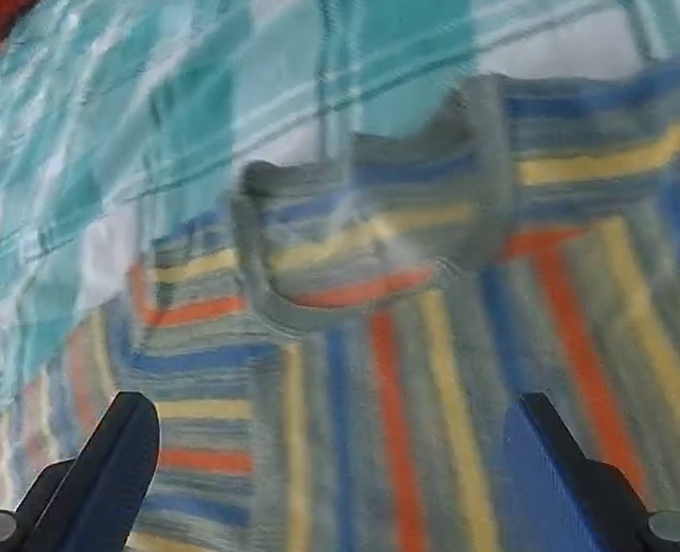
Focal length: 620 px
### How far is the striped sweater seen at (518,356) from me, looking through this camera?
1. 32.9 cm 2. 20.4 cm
2

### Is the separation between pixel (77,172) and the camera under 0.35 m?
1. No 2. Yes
1

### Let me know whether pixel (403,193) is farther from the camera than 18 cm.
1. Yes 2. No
1

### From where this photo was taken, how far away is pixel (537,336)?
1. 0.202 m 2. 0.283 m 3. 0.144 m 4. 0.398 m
1

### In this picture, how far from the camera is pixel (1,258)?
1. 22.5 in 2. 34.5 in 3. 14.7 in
1

